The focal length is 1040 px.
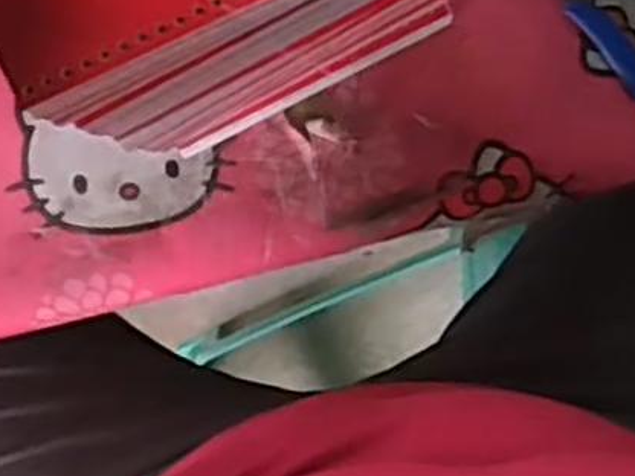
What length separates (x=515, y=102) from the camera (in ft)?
1.48

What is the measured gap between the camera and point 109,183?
0.47 m

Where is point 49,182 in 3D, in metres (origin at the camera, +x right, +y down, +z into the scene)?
(-0.111, -0.025, 0.464)

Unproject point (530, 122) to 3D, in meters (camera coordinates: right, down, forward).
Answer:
(0.094, -0.051, 0.450)

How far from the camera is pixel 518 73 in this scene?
450 mm

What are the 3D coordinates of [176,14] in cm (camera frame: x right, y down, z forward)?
(-4.4, -7.1, 33.7)

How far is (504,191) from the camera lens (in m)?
0.45

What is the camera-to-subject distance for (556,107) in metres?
0.45

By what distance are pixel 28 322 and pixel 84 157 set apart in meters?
0.07

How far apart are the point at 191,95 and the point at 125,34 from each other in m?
0.06

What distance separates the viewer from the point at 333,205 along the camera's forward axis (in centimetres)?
45.6

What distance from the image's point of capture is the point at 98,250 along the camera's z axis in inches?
18.43

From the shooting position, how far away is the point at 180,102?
1.301ft

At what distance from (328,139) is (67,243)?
0.392 ft

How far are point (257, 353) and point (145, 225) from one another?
0.72 m

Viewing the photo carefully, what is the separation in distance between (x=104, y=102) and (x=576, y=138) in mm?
205

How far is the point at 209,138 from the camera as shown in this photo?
1.512 feet

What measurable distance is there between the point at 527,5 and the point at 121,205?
7.72 inches
